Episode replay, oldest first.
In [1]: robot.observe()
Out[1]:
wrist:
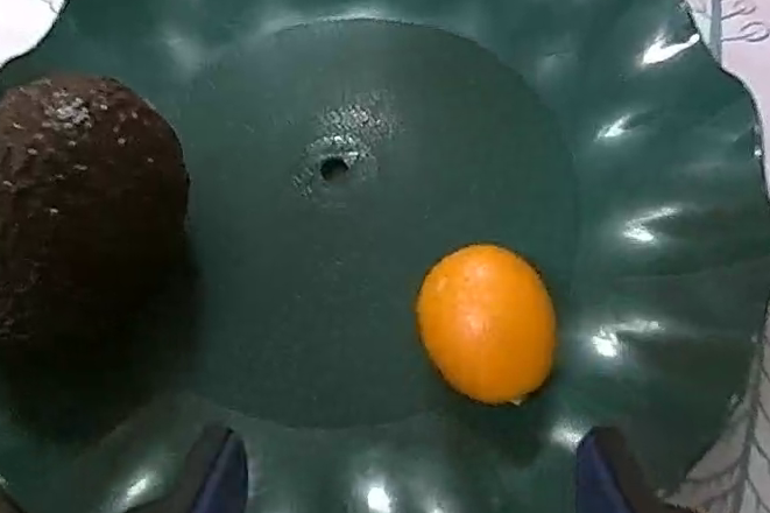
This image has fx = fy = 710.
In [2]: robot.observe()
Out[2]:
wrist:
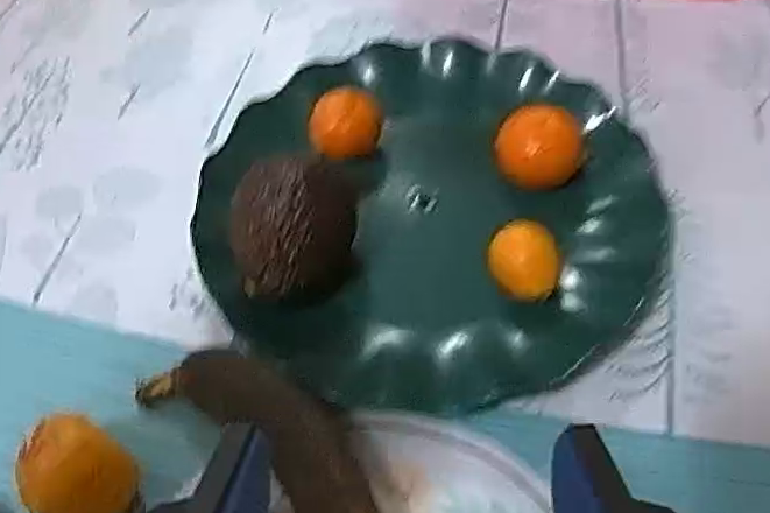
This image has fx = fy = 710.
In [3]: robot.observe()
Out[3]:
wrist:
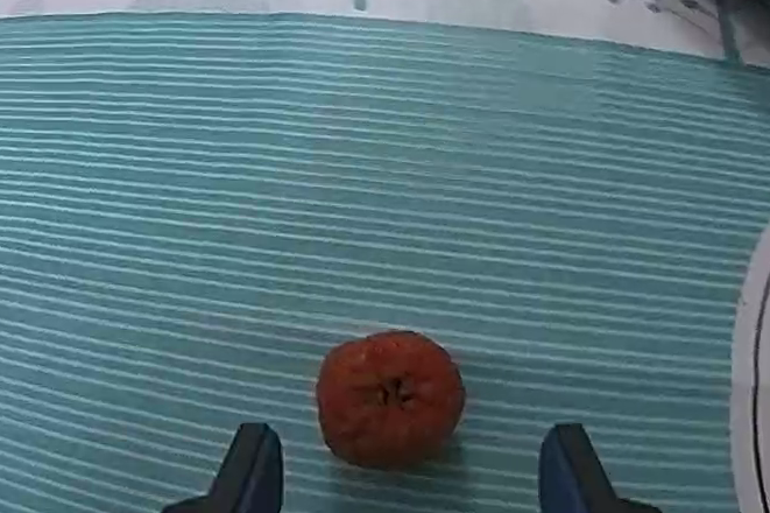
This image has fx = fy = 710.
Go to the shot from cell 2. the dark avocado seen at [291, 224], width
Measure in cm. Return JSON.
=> {"value_cm": 5.9}
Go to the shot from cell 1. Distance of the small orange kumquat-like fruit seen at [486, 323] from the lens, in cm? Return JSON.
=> {"value_cm": 15.7}
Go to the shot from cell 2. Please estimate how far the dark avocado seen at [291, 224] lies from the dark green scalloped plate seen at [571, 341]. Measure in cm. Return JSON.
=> {"value_cm": 13.4}
